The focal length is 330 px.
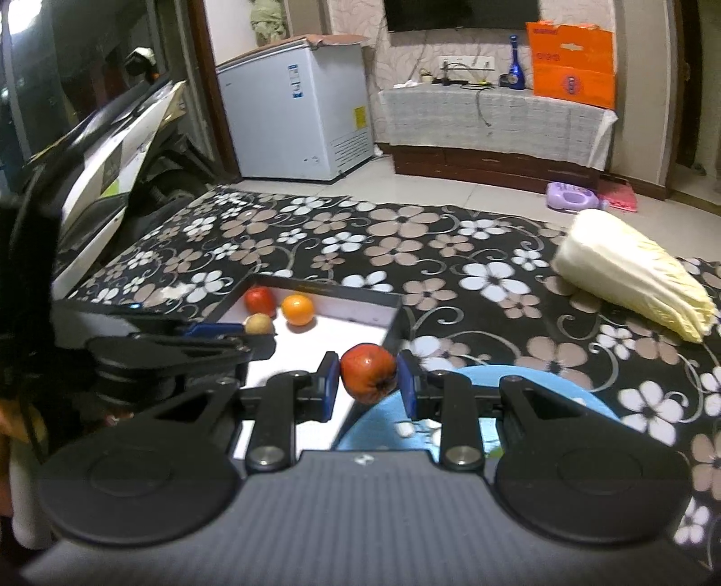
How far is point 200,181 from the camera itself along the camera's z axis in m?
1.353

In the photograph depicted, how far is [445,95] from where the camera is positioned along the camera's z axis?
145.9 centimetres

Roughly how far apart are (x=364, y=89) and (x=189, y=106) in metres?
1.238

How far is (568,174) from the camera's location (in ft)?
4.494

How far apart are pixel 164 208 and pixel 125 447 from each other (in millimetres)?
1323

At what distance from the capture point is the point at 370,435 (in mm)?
203

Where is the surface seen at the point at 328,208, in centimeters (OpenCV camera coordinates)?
(-6.2, -11.5, 55.2)

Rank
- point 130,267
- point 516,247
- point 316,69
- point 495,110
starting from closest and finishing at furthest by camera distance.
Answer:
point 516,247 < point 130,267 < point 495,110 < point 316,69

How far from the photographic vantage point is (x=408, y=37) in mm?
1687

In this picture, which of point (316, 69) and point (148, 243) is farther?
point (316, 69)

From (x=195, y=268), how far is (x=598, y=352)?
20.67 inches

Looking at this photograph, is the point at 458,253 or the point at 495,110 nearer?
the point at 458,253

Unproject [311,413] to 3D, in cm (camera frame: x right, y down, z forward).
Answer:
(-1.6, 4.0, 9.2)

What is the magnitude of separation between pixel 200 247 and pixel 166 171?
987 mm

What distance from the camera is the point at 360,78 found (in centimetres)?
185.9

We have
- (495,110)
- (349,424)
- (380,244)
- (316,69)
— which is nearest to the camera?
(349,424)

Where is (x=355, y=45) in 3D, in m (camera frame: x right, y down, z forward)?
(-0.061, -1.437, 1.719)

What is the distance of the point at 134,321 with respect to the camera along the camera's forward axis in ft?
0.545

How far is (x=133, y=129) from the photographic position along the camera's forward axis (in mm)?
866

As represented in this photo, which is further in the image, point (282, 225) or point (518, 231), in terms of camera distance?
point (282, 225)

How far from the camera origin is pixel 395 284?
372 millimetres

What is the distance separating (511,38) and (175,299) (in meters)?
1.878

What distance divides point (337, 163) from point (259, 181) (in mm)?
603
